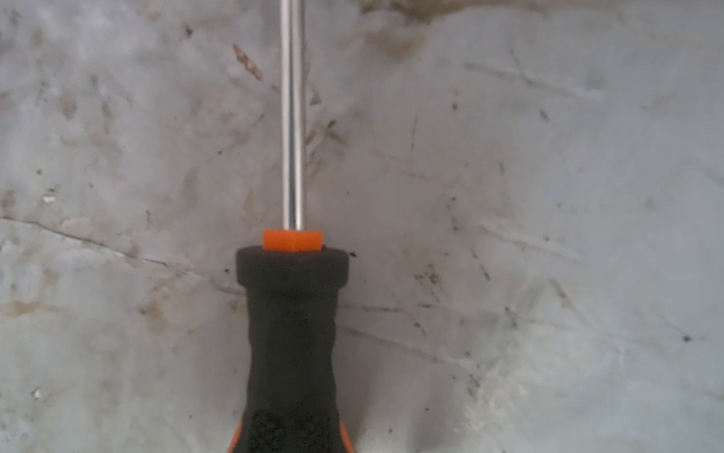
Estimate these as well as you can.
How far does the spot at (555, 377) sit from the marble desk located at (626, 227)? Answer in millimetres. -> Straight line: 37 millimetres.
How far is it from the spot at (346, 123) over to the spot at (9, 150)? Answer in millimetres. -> Best guess: 88 millimetres.
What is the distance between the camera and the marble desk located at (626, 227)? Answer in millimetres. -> Its depth is about 100 millimetres.
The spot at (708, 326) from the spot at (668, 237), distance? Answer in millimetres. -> My estimate is 22 millimetres.
